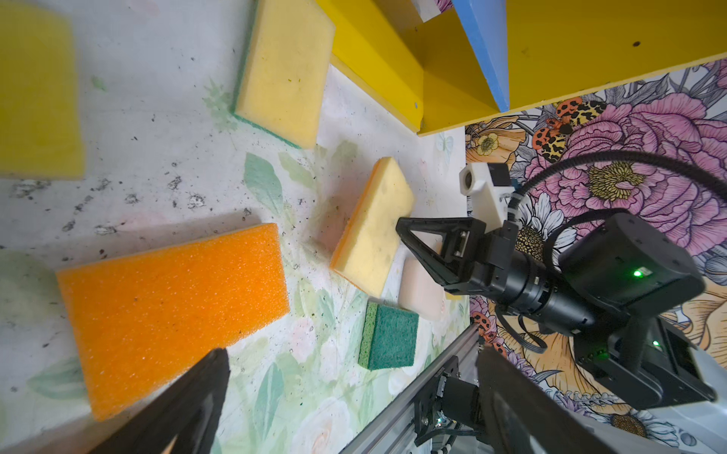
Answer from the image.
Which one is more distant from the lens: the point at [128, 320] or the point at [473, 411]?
The point at [473, 411]
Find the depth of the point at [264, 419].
8.2 in
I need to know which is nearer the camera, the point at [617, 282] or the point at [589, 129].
The point at [617, 282]
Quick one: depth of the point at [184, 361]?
5.9 in
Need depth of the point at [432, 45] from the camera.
17.8 in
